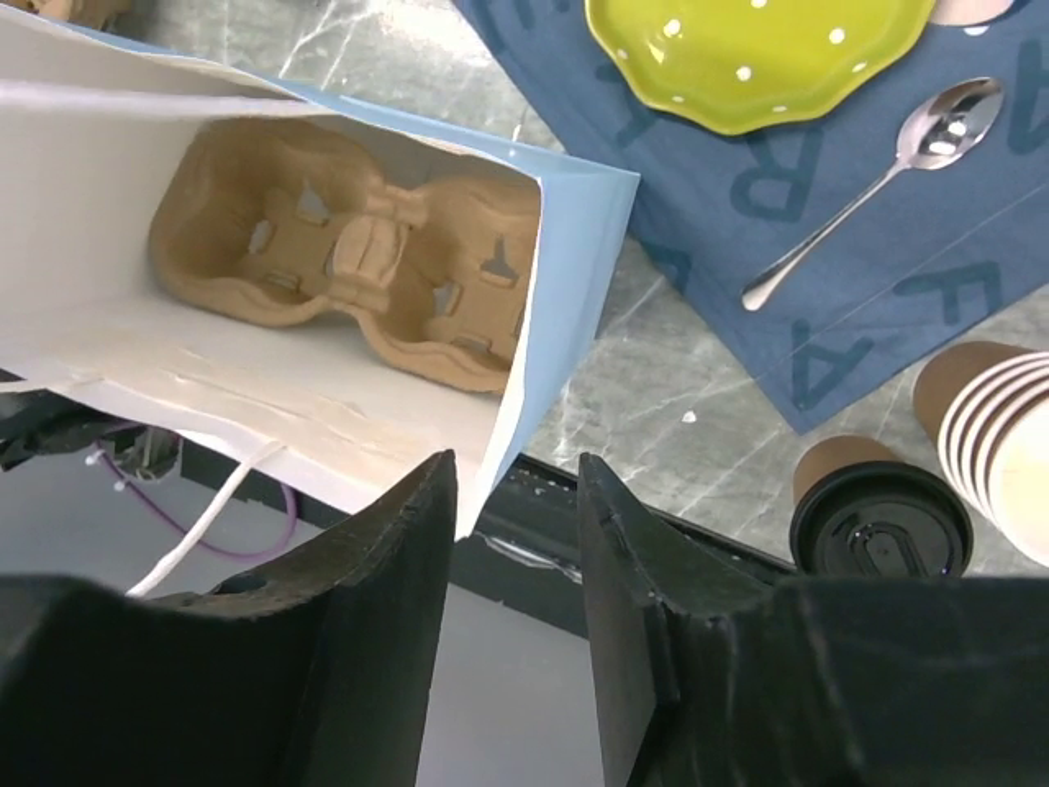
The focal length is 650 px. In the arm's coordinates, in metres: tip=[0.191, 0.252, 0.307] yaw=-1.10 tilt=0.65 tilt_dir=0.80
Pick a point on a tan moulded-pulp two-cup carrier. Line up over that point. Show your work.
Tan moulded-pulp two-cup carrier: at (253, 263)
Where the gripper would land: (642, 303)
Error right in the picture ≈ -0.198 m
Error up in the picture ≈ 0.032 m
Picture right, in the arm's axes = (cos(yaw), sin(yaw)) = (cos(-1.10), sin(-1.10)) = (0.454, -0.891)
Picture up, in the arm's axes = (-sin(yaw), cos(yaw)) = (0.891, 0.454)
Move = error right × picture right + error up × picture up = -0.198 × (0.454, -0.891) + 0.032 × (0.891, 0.454) = (-0.061, 0.191) m
Goal = tip + move = (0.191, 0.252) + (-0.061, 0.191) = (0.130, 0.443) m
Length of the move = √((-0.061)² + 0.191²) = 0.201 m
Lined up to begin with (within 0.02 m)? 0.201 ≥ 0.02, so no
